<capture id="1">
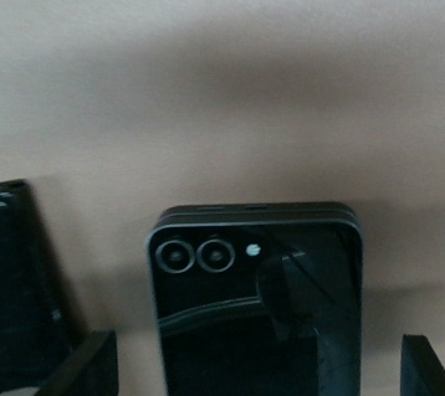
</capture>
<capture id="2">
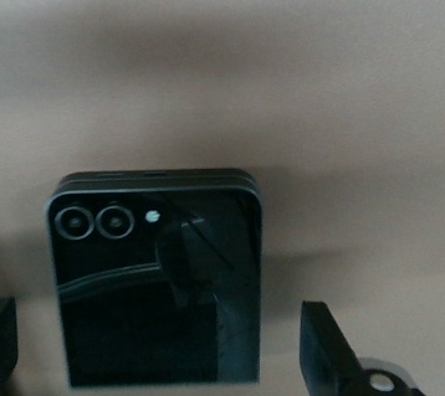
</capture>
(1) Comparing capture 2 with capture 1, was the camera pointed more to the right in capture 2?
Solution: yes
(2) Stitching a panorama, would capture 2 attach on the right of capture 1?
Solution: yes
